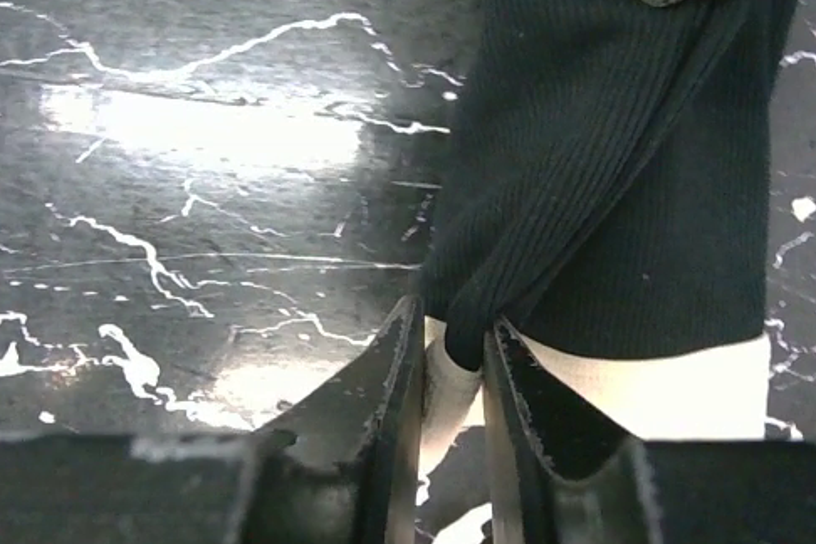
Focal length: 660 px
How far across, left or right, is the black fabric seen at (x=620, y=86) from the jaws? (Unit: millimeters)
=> Right: 33mm
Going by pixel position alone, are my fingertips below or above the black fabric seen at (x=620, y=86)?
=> Below
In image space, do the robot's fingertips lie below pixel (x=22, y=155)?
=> Yes
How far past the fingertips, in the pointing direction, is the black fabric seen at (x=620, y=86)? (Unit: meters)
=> 0.023m
